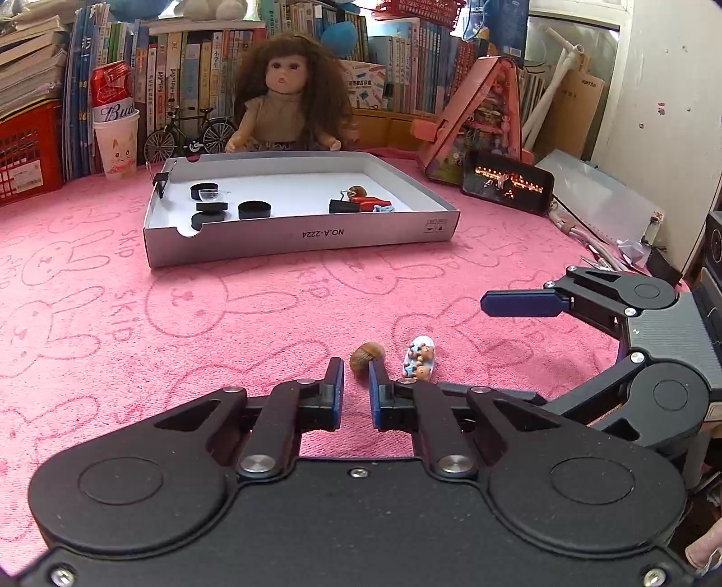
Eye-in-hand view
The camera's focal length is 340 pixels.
### Roughly how far is pixel <367, 96> from pixel <122, 98> in the actual scene?
45.2 centimetres

### depth check: pixel <358, 435> beyond pixel <367, 96>? Reply YES or NO.
NO

### Guess how far pixel <122, 98> is from the lens.
33.3 centimetres

### nearer the camera? pixel <224, 195> or pixel <325, 330>
pixel <325, 330>

